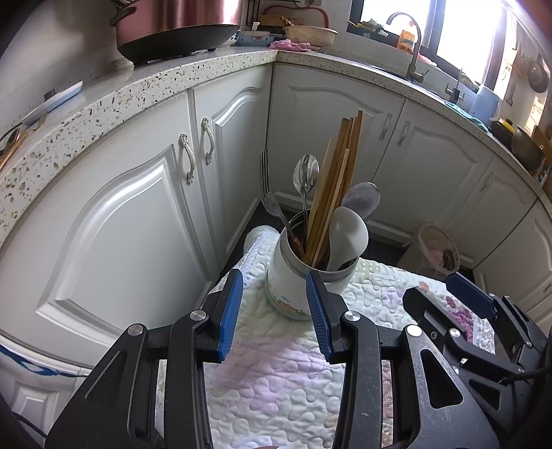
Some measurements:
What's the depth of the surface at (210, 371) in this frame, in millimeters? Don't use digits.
Two hundred fourteen millimetres.

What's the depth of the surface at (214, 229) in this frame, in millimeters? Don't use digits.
Six hundred two millimetres.

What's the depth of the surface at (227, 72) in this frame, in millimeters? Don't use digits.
Three hundred twenty-nine millimetres.

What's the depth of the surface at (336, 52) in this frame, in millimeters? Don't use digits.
Eight hundred thirty-six millimetres.

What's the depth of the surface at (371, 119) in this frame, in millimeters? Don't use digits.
Six hundred seven millimetres.

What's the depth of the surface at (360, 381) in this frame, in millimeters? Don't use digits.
Forty-six millimetres.

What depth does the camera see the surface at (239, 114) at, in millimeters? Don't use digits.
Five hundred five millimetres.

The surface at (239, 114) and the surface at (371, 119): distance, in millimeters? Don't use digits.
Four hundred forty-three millimetres.

